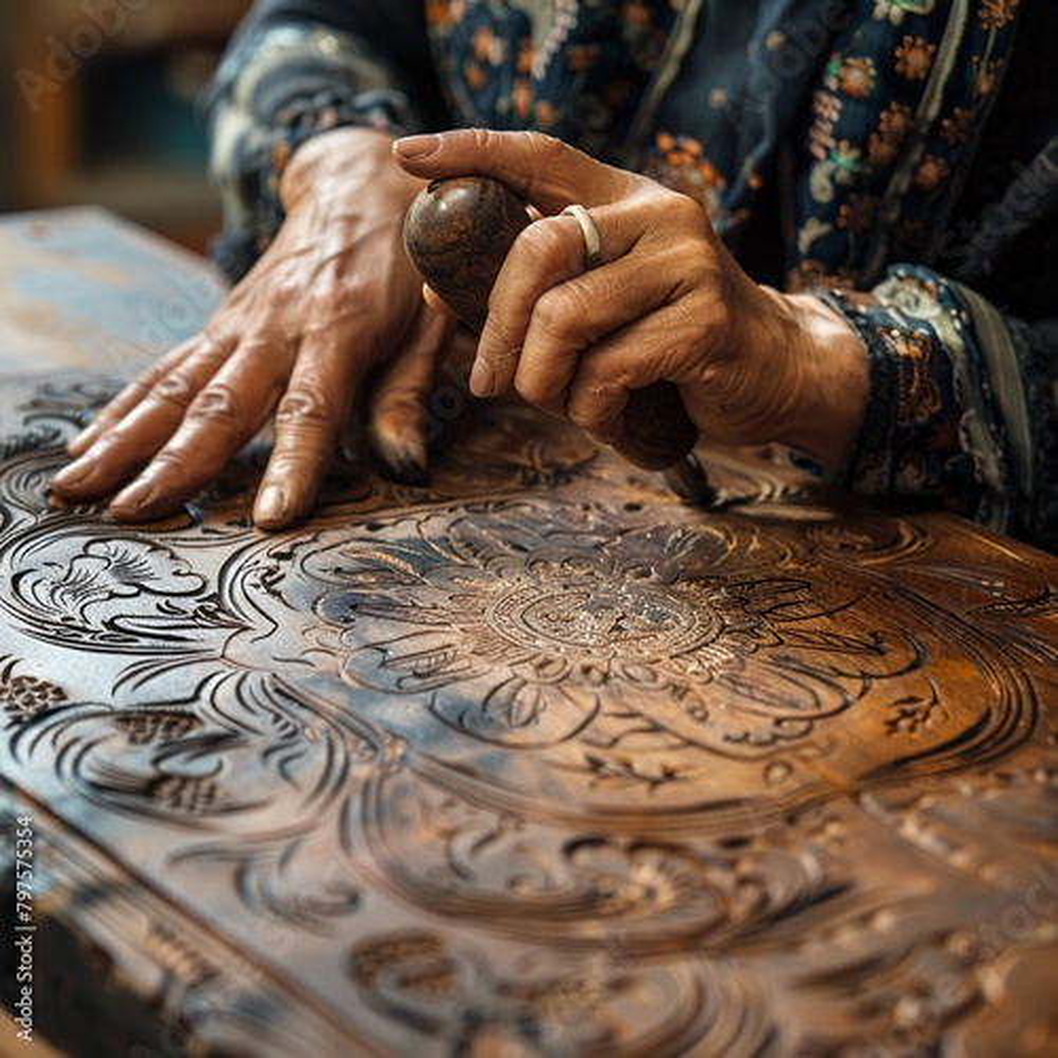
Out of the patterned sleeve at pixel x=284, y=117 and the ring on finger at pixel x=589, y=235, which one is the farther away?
the patterned sleeve
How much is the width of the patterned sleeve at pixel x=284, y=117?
0.103 m
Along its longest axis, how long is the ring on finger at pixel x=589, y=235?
0.018 m
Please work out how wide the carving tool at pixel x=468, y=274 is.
0.034 m
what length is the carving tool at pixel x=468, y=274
0.123 m
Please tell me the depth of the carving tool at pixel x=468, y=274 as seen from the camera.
0.733 m
